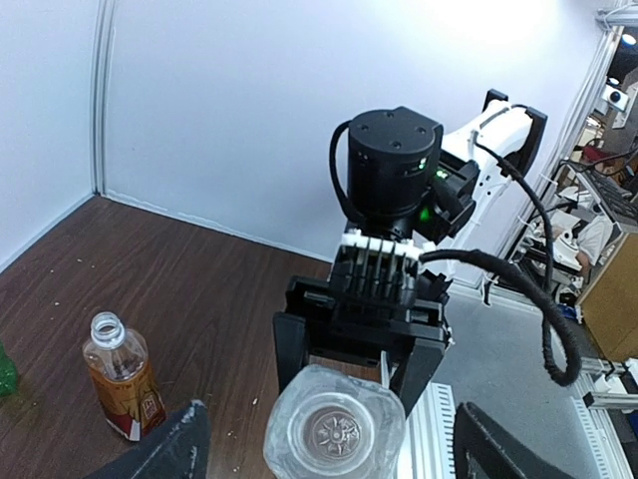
Q1. Please find the distance between the bottle near (116,353) and the gripper's fingertips. I need it in inches.
A1. 9.6 in

